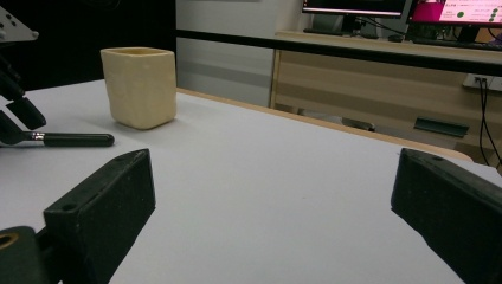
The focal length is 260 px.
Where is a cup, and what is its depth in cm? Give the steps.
Position in the image: (139, 68)
Edges: (106, 90), (175, 86)
Size in the image = √((175 - 106)² + (90 - 86)²) = 69 px
True size ≈ 9.8 cm
Distance = focal length · true size / size in the image = 260 · 9.8 / 69 = 36.9 cm
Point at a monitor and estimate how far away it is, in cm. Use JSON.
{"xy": [469, 14], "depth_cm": 132.3}
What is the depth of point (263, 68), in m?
1.569
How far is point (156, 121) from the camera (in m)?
0.395
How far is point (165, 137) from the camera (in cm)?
37.4
